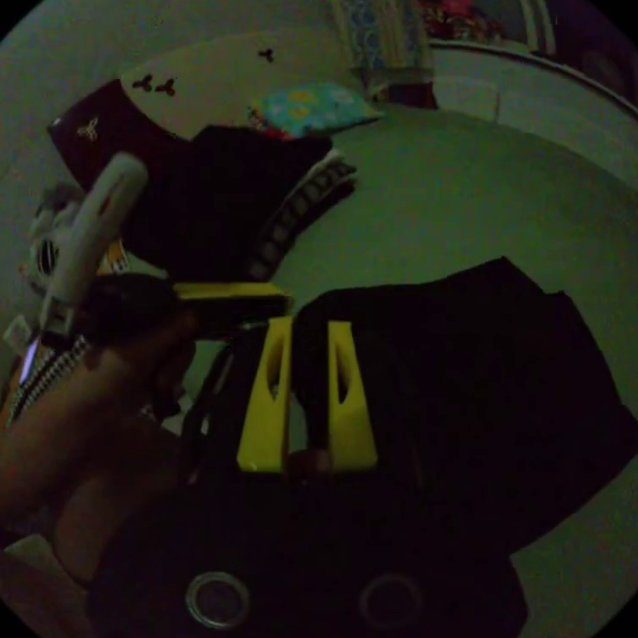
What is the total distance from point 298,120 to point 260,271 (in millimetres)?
838

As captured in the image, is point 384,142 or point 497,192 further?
point 384,142

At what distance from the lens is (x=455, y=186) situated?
0.466 metres

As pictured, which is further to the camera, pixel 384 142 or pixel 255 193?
pixel 384 142

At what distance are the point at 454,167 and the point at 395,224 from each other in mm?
350

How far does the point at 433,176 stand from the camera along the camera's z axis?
505 millimetres

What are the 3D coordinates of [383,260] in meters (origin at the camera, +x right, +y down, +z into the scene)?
(0.105, -0.096, 0.374)

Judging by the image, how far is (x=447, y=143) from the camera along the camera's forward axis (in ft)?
2.120

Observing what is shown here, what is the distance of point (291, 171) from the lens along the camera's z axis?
412mm

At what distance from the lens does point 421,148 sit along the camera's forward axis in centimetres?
63.7

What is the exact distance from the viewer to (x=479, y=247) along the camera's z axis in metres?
0.345

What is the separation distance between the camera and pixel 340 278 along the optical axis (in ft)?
1.224

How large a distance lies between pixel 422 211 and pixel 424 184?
0.426ft

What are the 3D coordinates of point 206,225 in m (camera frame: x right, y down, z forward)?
(-0.184, -0.156, 0.351)

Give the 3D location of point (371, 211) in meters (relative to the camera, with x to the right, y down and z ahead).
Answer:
(0.108, -0.221, 0.459)

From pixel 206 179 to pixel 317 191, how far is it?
0.696 feet

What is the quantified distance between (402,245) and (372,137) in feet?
2.331

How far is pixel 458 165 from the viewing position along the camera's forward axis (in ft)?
1.737

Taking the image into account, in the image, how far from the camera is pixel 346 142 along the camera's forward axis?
77.4cm

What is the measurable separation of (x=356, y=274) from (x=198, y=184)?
319 millimetres
